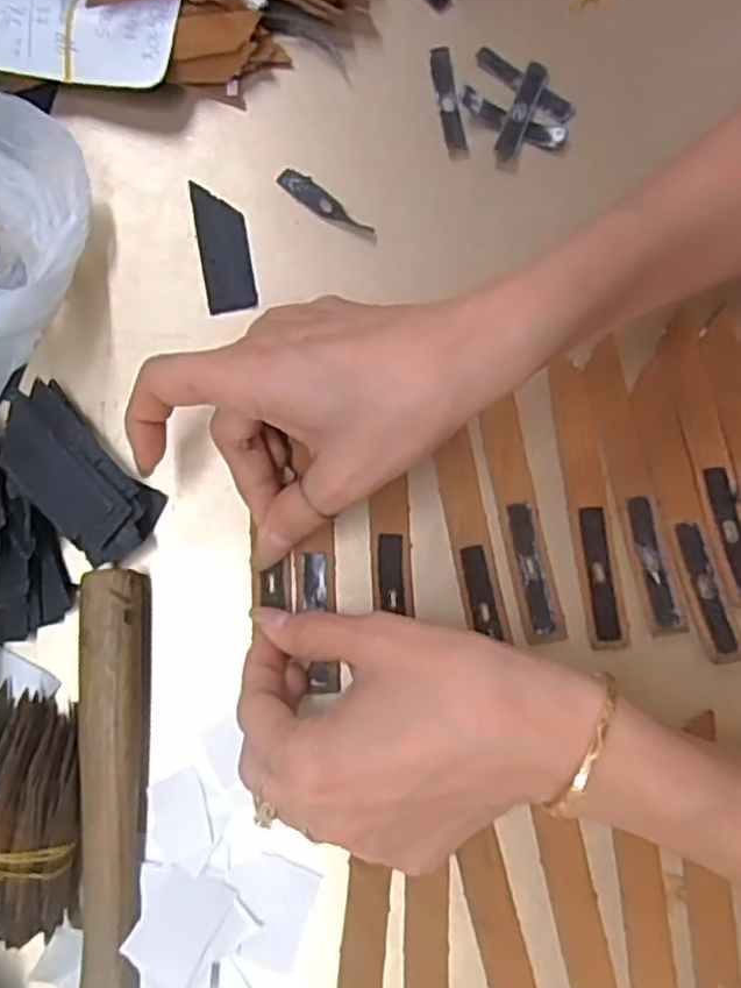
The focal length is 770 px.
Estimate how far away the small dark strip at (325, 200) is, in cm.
35.7
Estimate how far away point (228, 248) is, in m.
0.352
